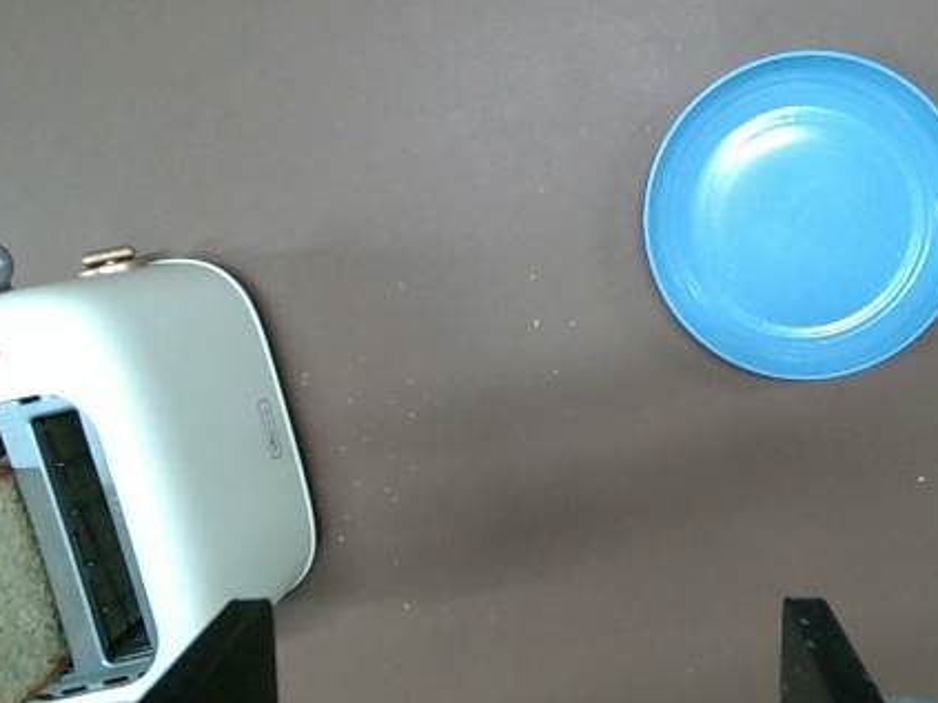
The end effector points straight at the blue plate seen at [808, 216] after shifting 147 mm to the right and 76 mm up.
Along the gripper's pointing direction, the blue plate seen at [808, 216] lies ahead of the fingertips by 376 mm.
The along-axis distance from the fingertips to the toaster seen at [123, 380] works out to 245 mm.
The toaster seen at [123, 380] lies to the gripper's left.
